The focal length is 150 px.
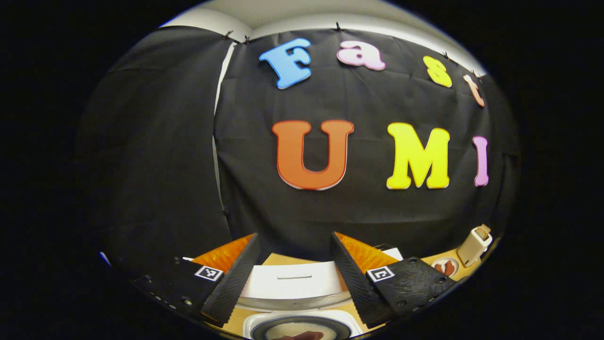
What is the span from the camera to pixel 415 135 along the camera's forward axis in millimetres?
445

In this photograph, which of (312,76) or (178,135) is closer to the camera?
(178,135)

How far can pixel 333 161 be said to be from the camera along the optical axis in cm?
53.8

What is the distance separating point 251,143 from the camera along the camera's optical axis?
578 mm

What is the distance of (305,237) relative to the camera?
0.572 m

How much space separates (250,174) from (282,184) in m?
0.138

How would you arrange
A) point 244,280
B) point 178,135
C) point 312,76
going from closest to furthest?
point 244,280
point 178,135
point 312,76

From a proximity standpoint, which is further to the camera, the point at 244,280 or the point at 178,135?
the point at 178,135

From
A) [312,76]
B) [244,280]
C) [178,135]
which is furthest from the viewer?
[312,76]

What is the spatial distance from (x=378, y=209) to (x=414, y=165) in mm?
245

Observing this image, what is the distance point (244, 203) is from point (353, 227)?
473 mm

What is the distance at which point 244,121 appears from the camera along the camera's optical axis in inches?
22.37

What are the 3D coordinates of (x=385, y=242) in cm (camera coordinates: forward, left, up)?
(52.0, -36.9, -35.2)

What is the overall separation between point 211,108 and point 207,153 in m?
0.227

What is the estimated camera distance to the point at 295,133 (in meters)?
0.554

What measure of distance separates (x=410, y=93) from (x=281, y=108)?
550mm

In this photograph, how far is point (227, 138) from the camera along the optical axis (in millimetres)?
573

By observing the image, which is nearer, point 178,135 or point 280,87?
point 178,135

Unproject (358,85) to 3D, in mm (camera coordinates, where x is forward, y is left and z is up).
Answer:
(468, -223, 386)

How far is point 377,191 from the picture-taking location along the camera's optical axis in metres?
0.514

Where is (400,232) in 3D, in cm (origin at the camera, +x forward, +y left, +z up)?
(50.1, -43.1, -29.4)

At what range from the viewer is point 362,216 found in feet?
1.740

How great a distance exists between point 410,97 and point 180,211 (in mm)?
1050
